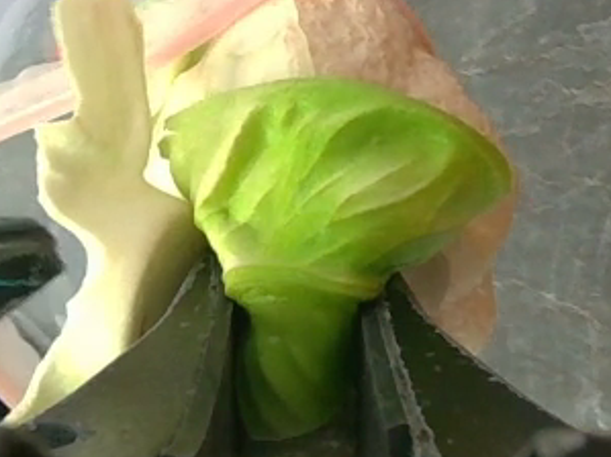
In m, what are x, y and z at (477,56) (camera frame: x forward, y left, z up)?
(0.324, -0.064, 0.064)

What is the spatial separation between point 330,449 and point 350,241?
30 millimetres

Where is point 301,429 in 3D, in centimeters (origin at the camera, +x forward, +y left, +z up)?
(12.2, 0.1, -2.7)

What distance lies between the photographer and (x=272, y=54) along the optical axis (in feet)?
0.443

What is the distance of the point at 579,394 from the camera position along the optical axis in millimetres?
281

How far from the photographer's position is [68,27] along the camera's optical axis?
136 mm

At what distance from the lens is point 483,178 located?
0.123 meters

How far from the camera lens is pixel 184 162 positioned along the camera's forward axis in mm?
129

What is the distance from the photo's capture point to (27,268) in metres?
0.220

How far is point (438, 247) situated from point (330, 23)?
0.131 ft

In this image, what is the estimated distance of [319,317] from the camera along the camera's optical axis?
118 millimetres

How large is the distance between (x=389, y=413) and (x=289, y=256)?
39 mm

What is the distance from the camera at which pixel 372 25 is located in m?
0.139

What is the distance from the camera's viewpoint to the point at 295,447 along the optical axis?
12.4 centimetres

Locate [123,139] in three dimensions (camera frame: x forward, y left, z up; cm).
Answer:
(13.5, 2.8, 1.4)
